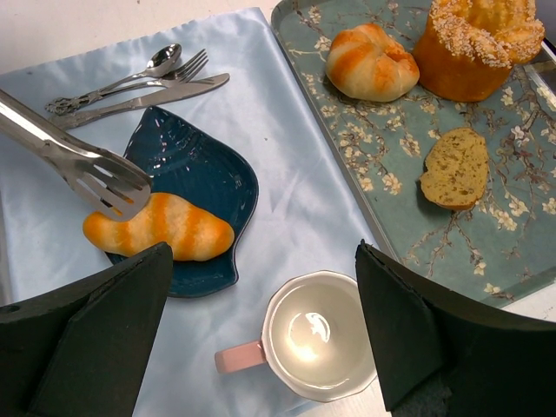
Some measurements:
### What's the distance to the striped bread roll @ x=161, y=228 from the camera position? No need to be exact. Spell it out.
thirty-one centimetres

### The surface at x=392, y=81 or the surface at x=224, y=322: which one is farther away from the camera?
the surface at x=392, y=81

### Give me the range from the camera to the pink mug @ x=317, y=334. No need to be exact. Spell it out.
thirty-two centimetres

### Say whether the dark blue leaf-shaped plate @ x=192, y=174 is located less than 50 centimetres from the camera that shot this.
yes

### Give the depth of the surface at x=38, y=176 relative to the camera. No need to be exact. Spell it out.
thirty-eight centimetres

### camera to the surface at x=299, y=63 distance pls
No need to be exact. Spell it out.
forty-three centimetres

